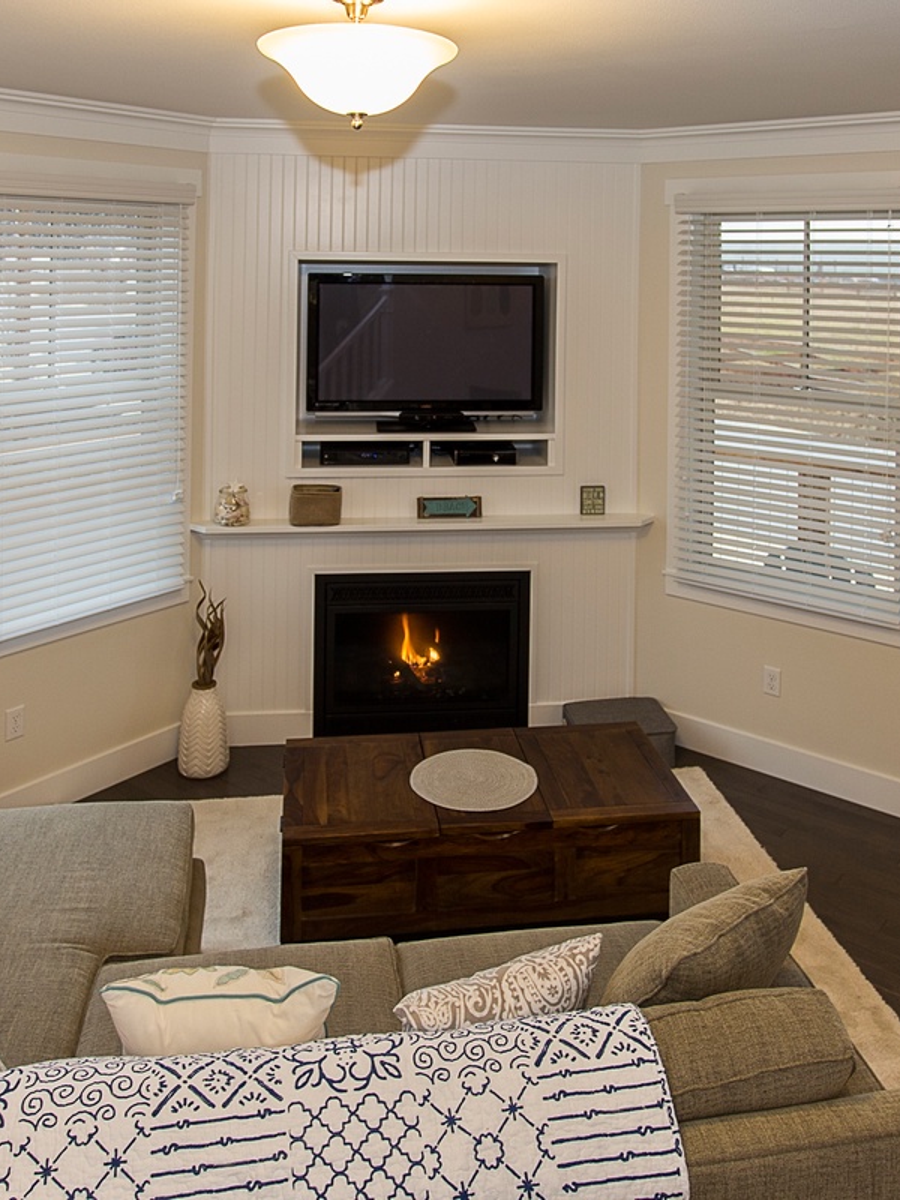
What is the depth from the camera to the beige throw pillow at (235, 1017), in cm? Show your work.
Opposite edges: (106, 1006), (338, 991)
True span across the line of sight ≈ 36.4 cm
Span in pixels = √((338 − 106)² + (1006 − 991)²) = 232 px
Focal length ≈ 1350 px
Depth = focal length × true span / span in pixels = 1350 × 36.4 / 232 = 211.8 cm
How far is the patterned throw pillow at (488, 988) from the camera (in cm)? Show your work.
Opposite edges: (401, 1027), (597, 963)
True span across the line of sight ≈ 34.2 cm
Span in pixels = √((597 − 401)² + (1027 − 963)²) = 206 px
Depth = focal length × true span / span in pixels = 1350 × 34.2 / 206 = 224.1 cm
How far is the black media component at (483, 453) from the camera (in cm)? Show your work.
Opposite edges: (443, 451), (517, 451)
True span across the line of sight ≈ 29.4 cm
Span in pixels = 517 − 443 = 74 px
Depth = focal length × true span / span in pixels = 1350 × 29.4 / 74 = 536.4 cm
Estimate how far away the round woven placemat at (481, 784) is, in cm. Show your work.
Opposite edges: (409, 780), (538, 780)
True span across the line of sight ≈ 37.2 cm
Span in pixels = 538 − 409 = 129 px
Depth = focal length × true span / span in pixels = 1350 × 37.2 / 129 = 389.3 cm
